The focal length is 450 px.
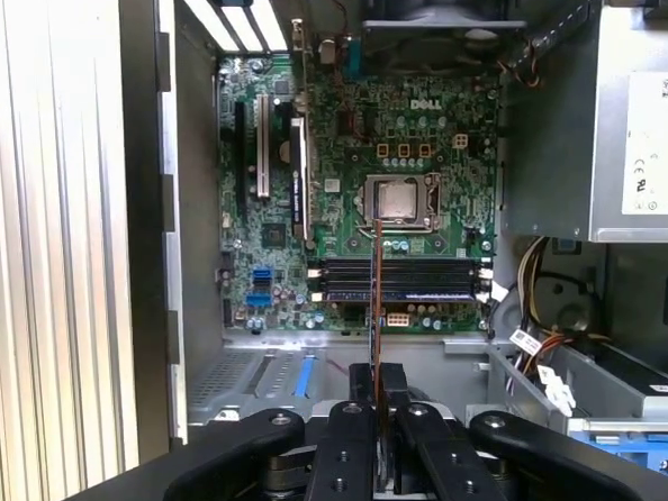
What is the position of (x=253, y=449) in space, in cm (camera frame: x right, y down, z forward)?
(-1.8, 4.6, 10.1)

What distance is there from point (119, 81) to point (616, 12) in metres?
0.273

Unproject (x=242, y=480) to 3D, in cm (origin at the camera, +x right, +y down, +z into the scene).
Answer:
(-2.1, 5.3, 10.1)

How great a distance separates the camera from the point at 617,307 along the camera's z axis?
1.248ft

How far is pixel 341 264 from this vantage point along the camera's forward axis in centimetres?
39.5

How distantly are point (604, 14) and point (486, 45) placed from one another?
6.3 cm

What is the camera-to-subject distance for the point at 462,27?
248 millimetres

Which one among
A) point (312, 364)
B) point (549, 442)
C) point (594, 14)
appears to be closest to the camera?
point (549, 442)

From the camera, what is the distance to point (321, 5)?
28.4 cm

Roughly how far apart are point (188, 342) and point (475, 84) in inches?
12.45

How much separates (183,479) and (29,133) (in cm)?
44.1

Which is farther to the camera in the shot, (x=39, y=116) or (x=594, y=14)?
(x=39, y=116)

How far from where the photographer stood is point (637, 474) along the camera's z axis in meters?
0.085

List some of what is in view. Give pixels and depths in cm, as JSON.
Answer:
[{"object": "silver processor", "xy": [398, 200], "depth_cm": 39.0}]

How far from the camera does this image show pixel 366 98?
0.389 meters

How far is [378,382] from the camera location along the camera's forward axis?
155mm

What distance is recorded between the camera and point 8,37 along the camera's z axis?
1.340 ft

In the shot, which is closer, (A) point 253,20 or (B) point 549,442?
(B) point 549,442
